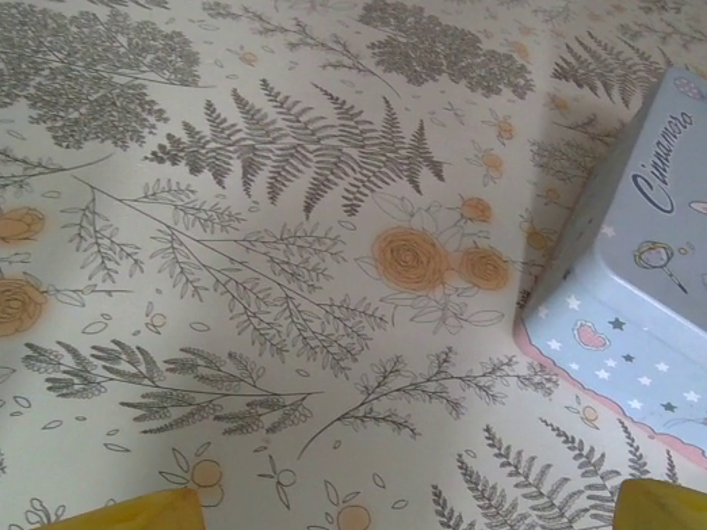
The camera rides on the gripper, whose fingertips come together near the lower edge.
Question: What's the forward offset of the pale blue rectangular cartoon-printed tin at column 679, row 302 from the fingertips along the tool axis?
A. 1.0 in
B. 4.4 in
C. 2.1 in
Answer: B

Question: Right or left: which way to slide the gripper toward the pale blue rectangular cartoon-printed tin?
A. right
B. left
Answer: A

